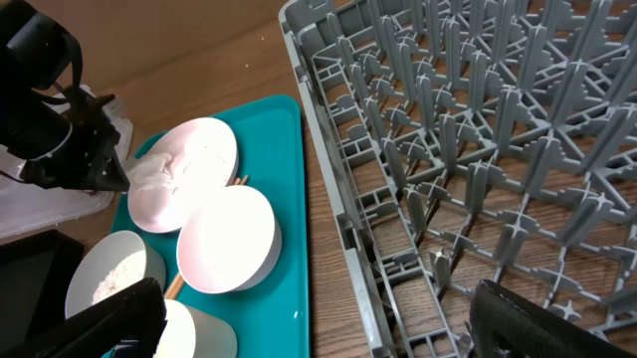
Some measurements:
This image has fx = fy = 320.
* **depth at the point at (38,181):** 14.2 inches
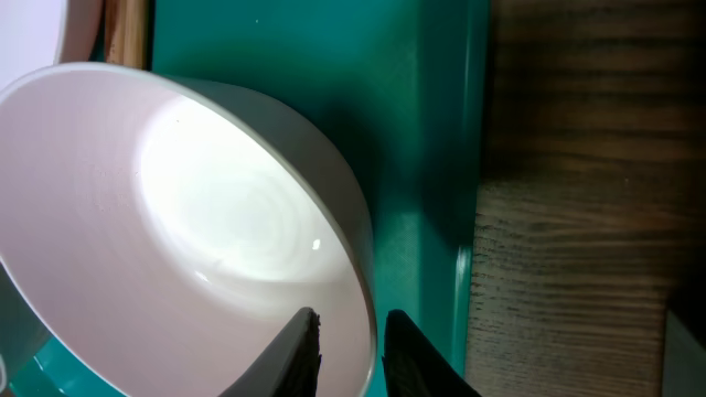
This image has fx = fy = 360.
* **depth at the point at (532,140):** 3.9 inches
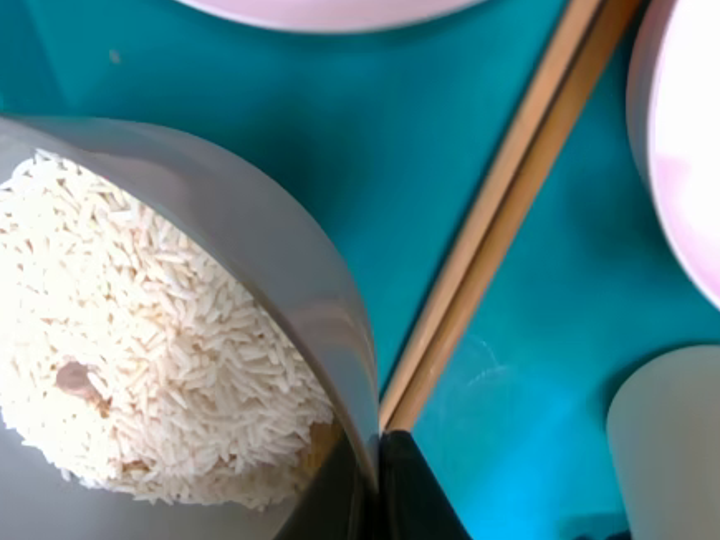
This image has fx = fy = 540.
* **depth at the point at (571,337):** 6.8 inches
